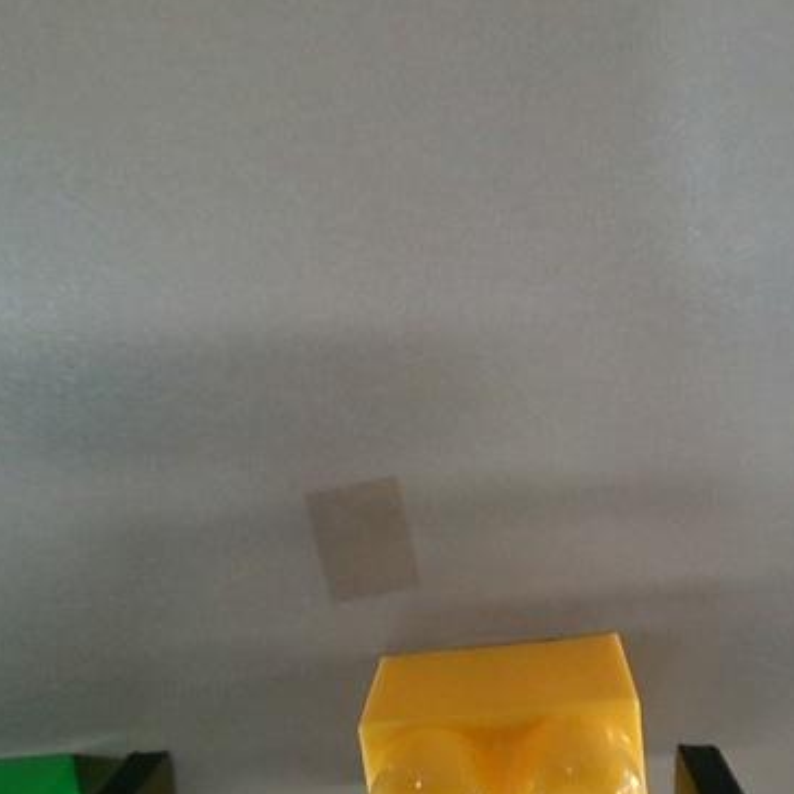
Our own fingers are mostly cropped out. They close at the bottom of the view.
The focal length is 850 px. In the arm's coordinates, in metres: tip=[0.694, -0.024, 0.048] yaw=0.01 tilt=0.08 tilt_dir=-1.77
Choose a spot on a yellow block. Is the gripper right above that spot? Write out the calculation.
Yellow block: at (511, 740)
Spot straight below the gripper: (441, 685)
Error right in the image ≈ 0.016 m
Error up in the image ≈ -0.008 m
Image right, in the arm's axes = (cos(yaw), sin(yaw)) = (cos(0.01), sin(0.01)) = (1.000, 0.010)
Image up, in the arm's axes = (-sin(yaw), cos(yaw)) = (-0.010, 1.000)
Move = error right × image right + error up × image up = 0.016 × (1.000, 0.010) + (-0.008) × (-0.010, 1.000) = (0.016, -0.008) m
New position = tip + move = (0.694, -0.024) + (0.016, -0.008) = (0.710, -0.032) m
Distance to move = √(0.016² + (-0.008)²) = 0.018 m
Lined up (within 0.02 m)? 0.018 < 0.02, so yes
